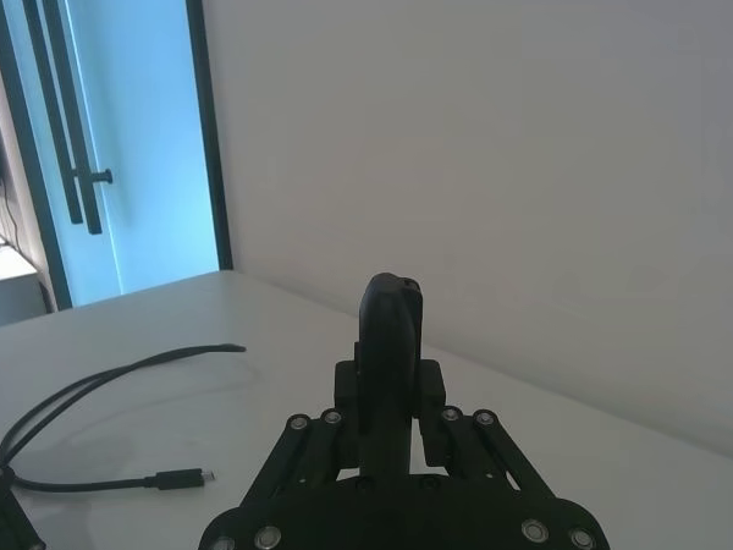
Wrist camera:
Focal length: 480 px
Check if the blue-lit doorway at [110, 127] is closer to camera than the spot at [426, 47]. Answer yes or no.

no

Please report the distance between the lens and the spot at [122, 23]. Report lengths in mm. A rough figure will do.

941

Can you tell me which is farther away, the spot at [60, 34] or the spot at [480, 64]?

spot at [60, 34]

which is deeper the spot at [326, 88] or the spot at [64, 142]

spot at [64, 142]

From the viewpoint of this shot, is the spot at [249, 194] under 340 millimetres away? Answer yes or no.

no

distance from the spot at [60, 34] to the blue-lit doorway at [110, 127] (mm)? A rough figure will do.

272

